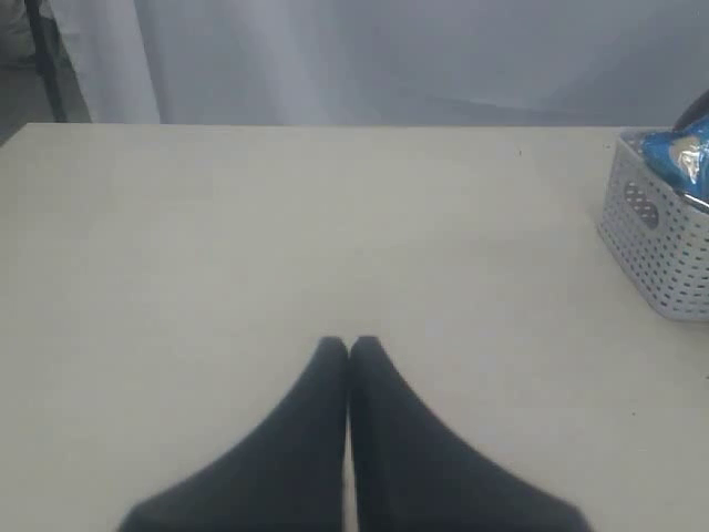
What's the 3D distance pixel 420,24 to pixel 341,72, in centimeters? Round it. My estimate is 12 centimetres.
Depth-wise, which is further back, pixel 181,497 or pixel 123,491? That would be pixel 123,491.
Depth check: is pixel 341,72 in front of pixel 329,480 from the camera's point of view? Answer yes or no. no
